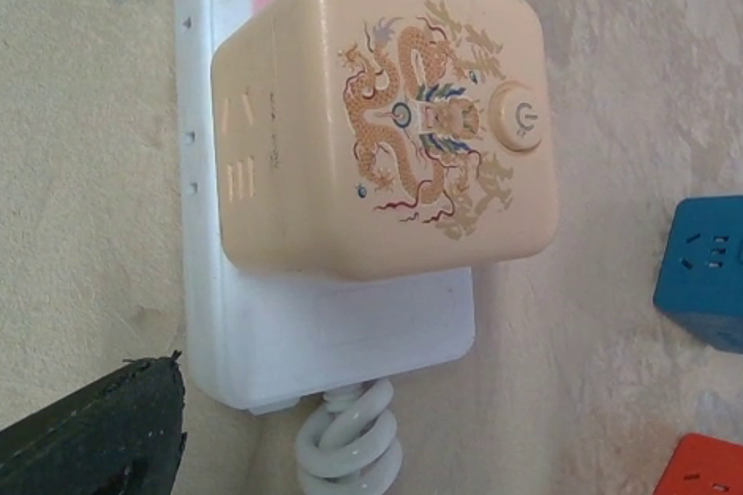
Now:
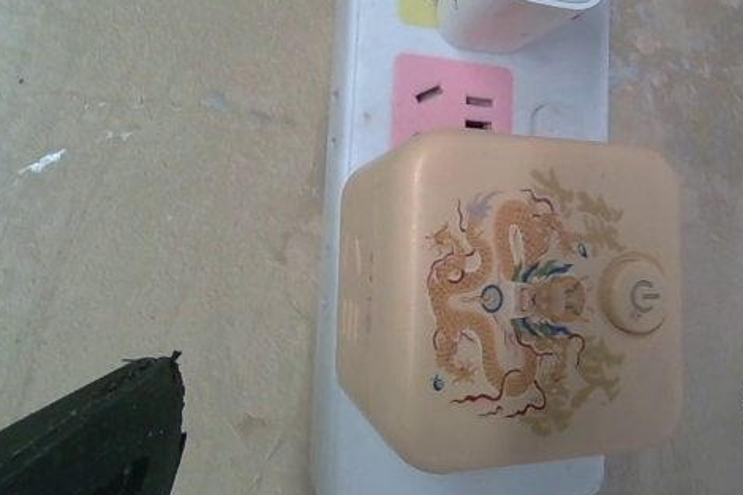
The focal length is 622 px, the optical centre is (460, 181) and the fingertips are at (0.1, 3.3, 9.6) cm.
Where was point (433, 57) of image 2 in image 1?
out of view
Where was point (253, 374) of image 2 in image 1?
[141, 264]
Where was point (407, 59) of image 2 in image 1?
out of view
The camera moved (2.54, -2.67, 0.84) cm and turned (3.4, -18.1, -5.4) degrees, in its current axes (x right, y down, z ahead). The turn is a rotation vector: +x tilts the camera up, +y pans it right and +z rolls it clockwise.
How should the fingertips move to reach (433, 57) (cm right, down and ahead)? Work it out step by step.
Same point in image 1: out of view, so can't triangulate
Estimated depth ≈ 16.1 cm
Right of the camera = (x − centre x) × depth ÷ focal length = (433 − 460) × 16.1 ÷ 622 = -0.7 cm
Down from the camera = (y − centre y) × depth ÷ focal length = (57 − 181) × 16.1 ÷ 622 = -3.2 cm
Offset = (right, down, depth) − fingertips = (-0.7, -3.2, 16.1) − (0.1, 3.3, 9.6) = (-0.8, -6.5, 6.5) cm
Would the fingertips close on that exact spot? no
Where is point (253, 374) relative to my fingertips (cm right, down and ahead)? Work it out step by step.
Same point in image 1: (141, 264)
Lens distortion: small
Corrected for the turn = (141, 264) rotated by (-3.4, 18.1, 5.4) degrees = (352, 273)
Disparity in y = 273 − 374 = -101 px
Pixels from centre = 273 − 181 = 92 px
Depth = (focal length × move down − pixels from centre × move ahead) ÷ disparity = (622 × (-2.67) − 92 × 0.84) ÷ (-101) = (-1660.74 − 77.28) ÷ (-101) = -1738.02 ÷ (-101) = 17.2 cm
Right of the camera = (x − centre x) × depth ÷ focal length = (253 − 460) × 17.2 ÷ 622 = -5.7 cm
Down from the camera = (y − centre y) × depth ÷ focal length = (374 − 181) × 17.2 ÷ 622 = 5.3 cm
Offset = (right, down, depth) − fingertips = (-5.7, 5.3, 17.2) − (0.1, 3.3, 9.6) = (-5.8, 2.0, 7.6) cm
Would the fingertips close on that exact spot? no
